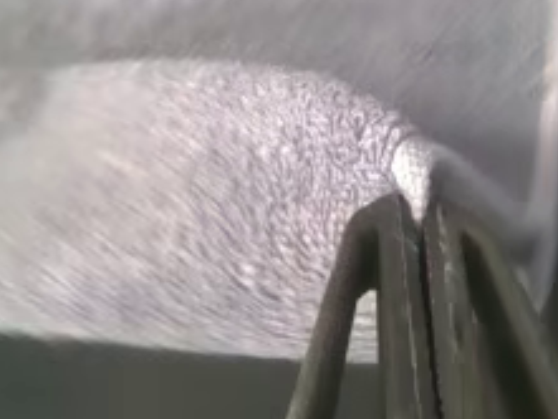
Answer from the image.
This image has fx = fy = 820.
**Would the spot at pixel (468, 79) be farther from the viewpoint than the spot at pixel (193, 364)?**
No

**Would the spot at pixel (215, 382) be farther from the viewpoint than the spot at pixel (544, 18)?**
Yes

**Would the spot at pixel (132, 377) be farther from the viewpoint than the spot at pixel (246, 51)?**
Yes

**In this picture, how far from the camera is the spot at pixel (200, 13)?**
About 28.9 cm

